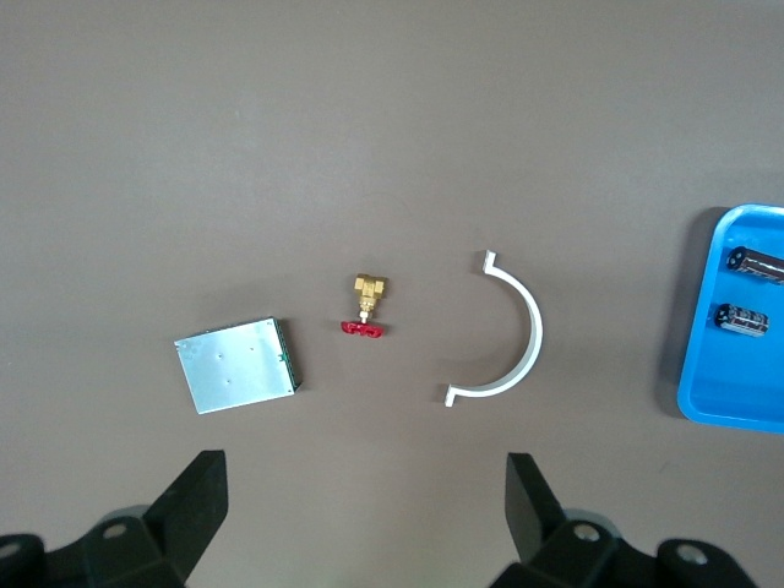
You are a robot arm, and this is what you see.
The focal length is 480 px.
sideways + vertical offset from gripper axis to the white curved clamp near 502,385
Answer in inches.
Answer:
Right 5.5 inches; down 3.1 inches.
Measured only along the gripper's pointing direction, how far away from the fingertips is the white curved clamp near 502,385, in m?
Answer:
0.413 metres.
